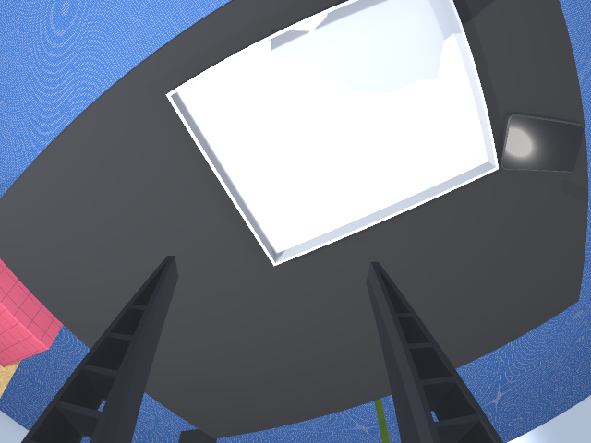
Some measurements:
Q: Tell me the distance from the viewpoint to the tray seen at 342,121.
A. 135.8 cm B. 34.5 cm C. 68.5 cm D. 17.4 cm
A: B.
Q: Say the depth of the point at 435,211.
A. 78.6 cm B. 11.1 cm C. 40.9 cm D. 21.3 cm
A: C.
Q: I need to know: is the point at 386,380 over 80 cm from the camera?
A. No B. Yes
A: A.
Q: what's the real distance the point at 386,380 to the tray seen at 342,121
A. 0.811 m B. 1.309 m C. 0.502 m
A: C.
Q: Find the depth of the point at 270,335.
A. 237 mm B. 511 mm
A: B.
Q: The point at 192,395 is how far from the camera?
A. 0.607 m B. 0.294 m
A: A.
